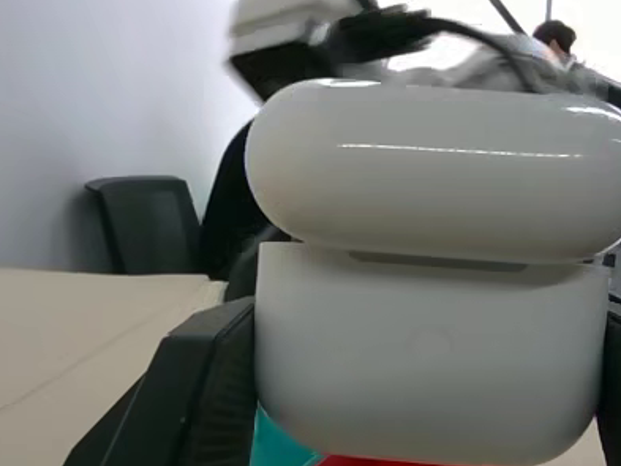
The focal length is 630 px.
what is distance of the white case seen at (429,294) to the camera
Tell me briefly.
Close to 8.4 centimeters.
I'd like to know the distance between the white case seen at (429,294) and the point at (481,105). Tell me briefly.
Roughly 2.6 centimeters.
Estimate how far the point at (522,195) lies from the point at (282,330) in the physical scene. Answer in a sentence.
The distance is about 3.8 centimeters.
What is the Euclidean distance between the point at (422,343) and the point at (479,288)? Tell me briefly.
Around 1.1 centimeters, point to point.
